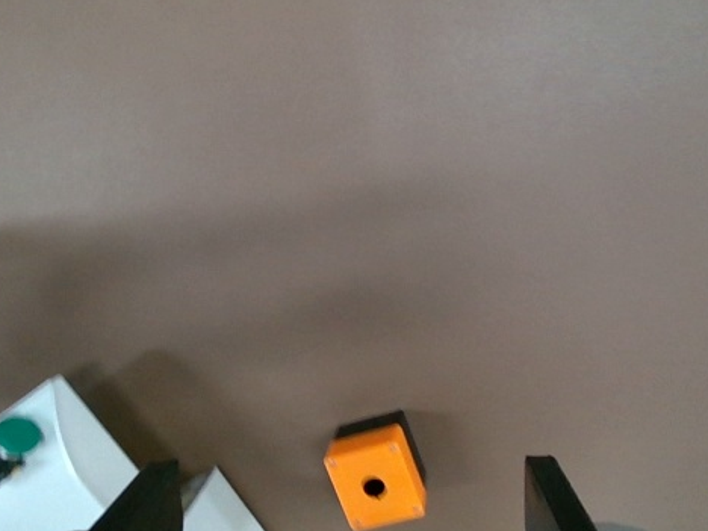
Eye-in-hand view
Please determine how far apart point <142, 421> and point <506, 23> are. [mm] Approximately 535 mm.
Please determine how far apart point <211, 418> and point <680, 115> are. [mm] Approximately 534 mm.
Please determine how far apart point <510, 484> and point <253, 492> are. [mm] Approximately 272 mm.
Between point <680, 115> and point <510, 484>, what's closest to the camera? Point <680, 115>.
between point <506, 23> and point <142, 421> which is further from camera Point <142, 421>.
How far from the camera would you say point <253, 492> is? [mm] Approximately 640 mm.
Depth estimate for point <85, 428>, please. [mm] Approximately 538 mm.
